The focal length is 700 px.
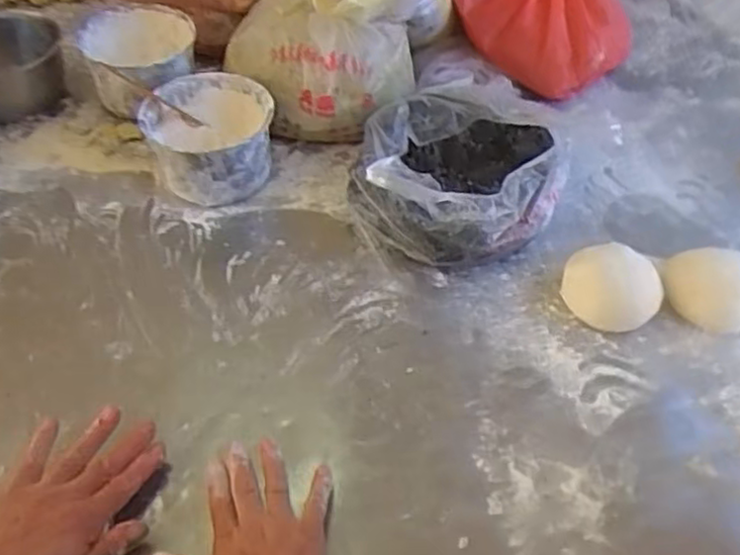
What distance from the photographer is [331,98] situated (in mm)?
877

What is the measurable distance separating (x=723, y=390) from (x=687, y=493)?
0.125 meters

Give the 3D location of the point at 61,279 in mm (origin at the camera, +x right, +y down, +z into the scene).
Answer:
(-343, 2, 783)

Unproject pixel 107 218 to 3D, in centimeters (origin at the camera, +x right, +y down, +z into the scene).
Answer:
(-31.3, -7.1, 83.9)

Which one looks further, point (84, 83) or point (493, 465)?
point (84, 83)

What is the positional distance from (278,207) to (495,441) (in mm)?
393

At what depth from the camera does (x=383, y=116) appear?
0.866 meters

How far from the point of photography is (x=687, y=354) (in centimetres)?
72.6

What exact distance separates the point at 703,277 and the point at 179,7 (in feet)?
2.632

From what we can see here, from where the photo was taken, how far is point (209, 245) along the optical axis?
0.827m

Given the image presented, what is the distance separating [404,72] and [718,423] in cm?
57.1

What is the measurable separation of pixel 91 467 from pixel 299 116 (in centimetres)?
49.6

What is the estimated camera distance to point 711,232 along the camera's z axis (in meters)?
0.828

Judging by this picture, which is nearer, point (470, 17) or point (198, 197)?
point (198, 197)

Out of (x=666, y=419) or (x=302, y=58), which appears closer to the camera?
(x=666, y=419)

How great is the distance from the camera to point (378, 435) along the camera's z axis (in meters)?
0.657

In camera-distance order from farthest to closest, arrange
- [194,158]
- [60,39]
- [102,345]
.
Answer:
[60,39]
[194,158]
[102,345]

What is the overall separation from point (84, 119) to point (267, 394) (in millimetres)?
519

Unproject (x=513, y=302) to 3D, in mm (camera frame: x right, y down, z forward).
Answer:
(158, 27, 771)

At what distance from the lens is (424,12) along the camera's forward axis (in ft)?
3.149

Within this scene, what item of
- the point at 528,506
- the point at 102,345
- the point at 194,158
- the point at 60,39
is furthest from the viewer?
the point at 60,39

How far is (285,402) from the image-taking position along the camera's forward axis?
2.241 ft

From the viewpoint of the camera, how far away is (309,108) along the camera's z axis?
89.3cm
